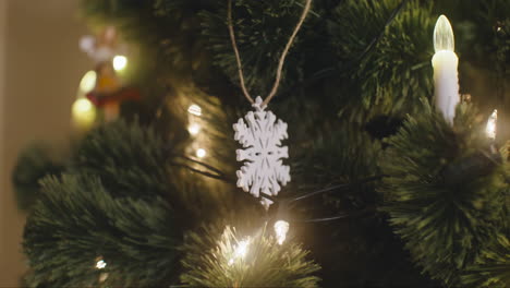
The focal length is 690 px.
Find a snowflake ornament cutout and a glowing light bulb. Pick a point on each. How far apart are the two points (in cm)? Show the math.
Snowflake ornament cutout: pixel (262, 153), depth: about 56.0 cm
Glowing light bulb: pixel (445, 70), depth: about 50.1 cm
Offset in the image plane: about 14.6 cm
Depth offset = 56.0 - 50.1 = 5.9 cm
Straight-line distance = sqrt(offset in the image plane^2 + depth offset^2) = sqrt(14.6^2 + 5.9^2) = 15.7 cm
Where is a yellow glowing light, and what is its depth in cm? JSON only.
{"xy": [444, 35], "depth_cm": 50.9}
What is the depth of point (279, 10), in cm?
57.8
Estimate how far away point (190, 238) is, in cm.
58.5
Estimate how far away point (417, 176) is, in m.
0.467
